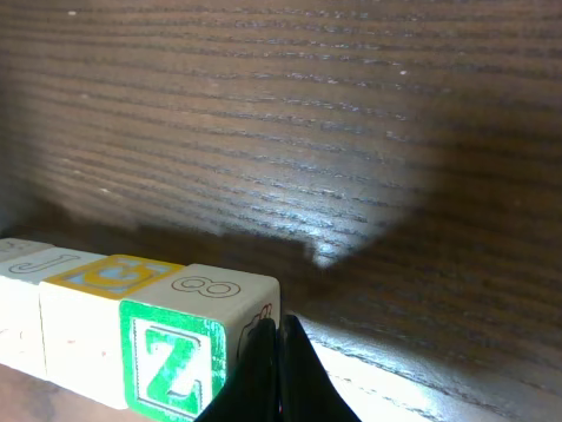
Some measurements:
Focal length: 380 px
**At what distance from the camera does the spot at pixel (x=422, y=366) appear? Give it in meters. Return JSON.**
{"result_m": 0.095}

**Distance from camera to the spot at pixel (x=488, y=377): does it exceed 0.06 m? Return JSON.**
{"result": true}

**please estimate depth for the spot at pixel (x=528, y=112)
Give it in meters. Return JSON.**
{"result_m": 0.080}

